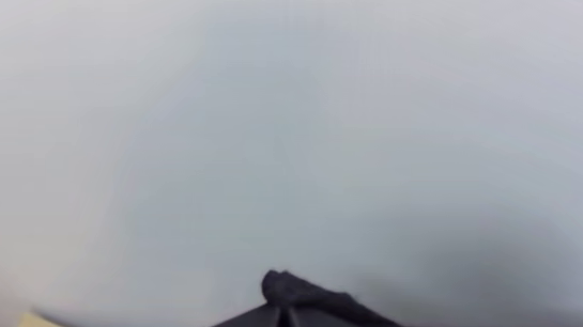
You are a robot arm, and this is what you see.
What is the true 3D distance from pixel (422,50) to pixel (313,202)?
99 mm

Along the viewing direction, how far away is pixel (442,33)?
145 mm

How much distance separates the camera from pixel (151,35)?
157 mm

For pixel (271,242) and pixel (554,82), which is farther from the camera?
pixel (271,242)

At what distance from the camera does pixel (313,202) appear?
202 mm

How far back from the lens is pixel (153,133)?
186 mm

